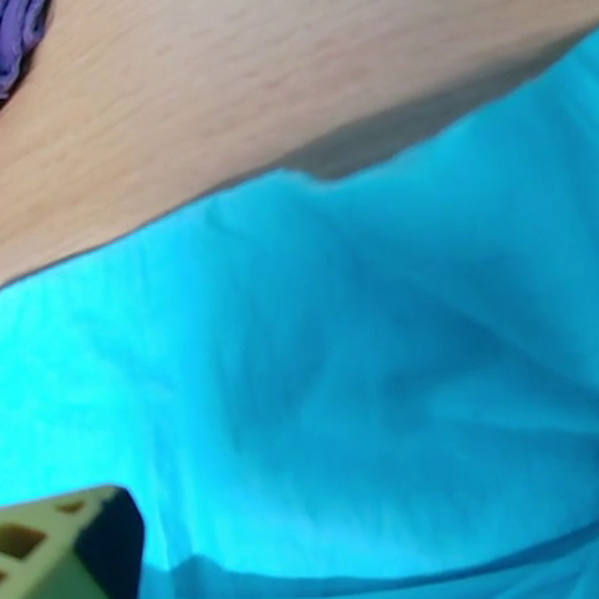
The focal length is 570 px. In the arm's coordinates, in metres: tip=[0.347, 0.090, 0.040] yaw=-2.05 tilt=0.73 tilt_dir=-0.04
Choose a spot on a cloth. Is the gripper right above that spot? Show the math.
Cloth: pixel (378, 395)
Going straight down, the gripper lands at: (439, 492)
Offset right in the image ~ -0.014 m
Offset up in the image ~ 0.021 m
Image right, in the arm's axes = (cos(yaw), sin(yaw)) = (cos(-2.05), sin(-2.05)) = (-0.461, -0.887)
Image up, in the arm's axes = (-sin(yaw), cos(yaw)) = (0.887, -0.461)
Move = offset right * image right + offset up * image up = -0.014 * (-0.461, -0.887) + 0.021 * (0.887, -0.461) = (0.025, 0.003) m
New position = tip + move = (0.347, 0.090) + (0.025, 0.003) = (0.372, 0.093) m
Distance to move = sqrt(0.025**2 + 0.003**2) = 0.025 m
Lined up (within 0.02 m)? 0.025 >= 0.02, so no
